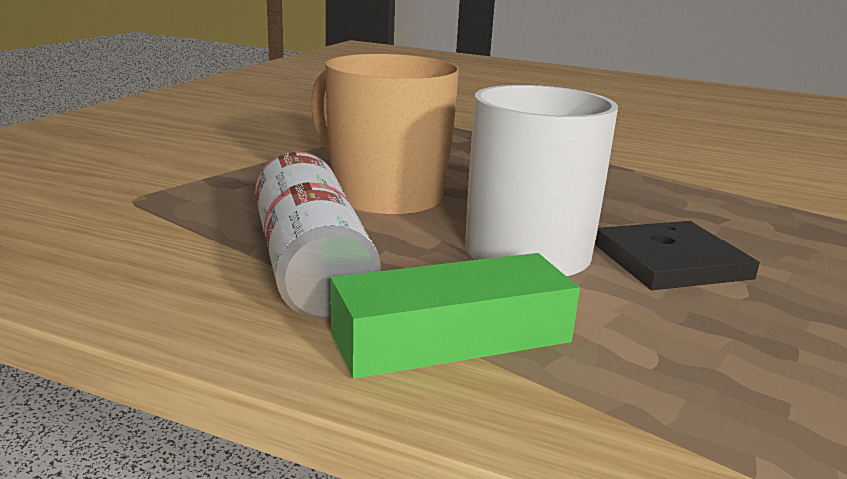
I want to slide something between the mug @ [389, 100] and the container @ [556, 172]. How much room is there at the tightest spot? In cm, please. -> 4.6
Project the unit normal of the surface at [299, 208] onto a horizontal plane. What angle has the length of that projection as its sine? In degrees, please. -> 23
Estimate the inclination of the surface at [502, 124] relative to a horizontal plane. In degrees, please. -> 90
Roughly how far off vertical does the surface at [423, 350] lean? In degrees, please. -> 0
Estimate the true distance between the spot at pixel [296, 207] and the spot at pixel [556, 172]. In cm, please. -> 14.5
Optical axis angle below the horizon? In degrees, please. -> 23
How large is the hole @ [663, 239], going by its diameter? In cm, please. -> 1.6
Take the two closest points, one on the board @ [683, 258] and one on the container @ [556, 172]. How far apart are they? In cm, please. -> 0.7
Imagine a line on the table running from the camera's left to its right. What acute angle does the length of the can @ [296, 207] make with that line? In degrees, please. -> 73
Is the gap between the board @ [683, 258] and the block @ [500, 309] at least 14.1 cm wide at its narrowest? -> No.
